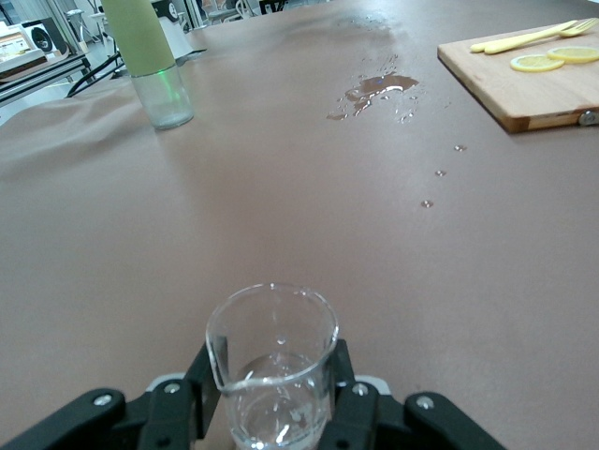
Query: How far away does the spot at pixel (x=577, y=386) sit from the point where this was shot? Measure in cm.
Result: Relative to the camera, the spot at pixel (x=577, y=386) sits at a depth of 16.5 centimetres.
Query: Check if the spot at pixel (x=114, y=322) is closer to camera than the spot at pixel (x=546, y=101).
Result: Yes
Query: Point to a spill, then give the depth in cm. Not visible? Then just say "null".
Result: (x=374, y=92), 52.8 centimetres
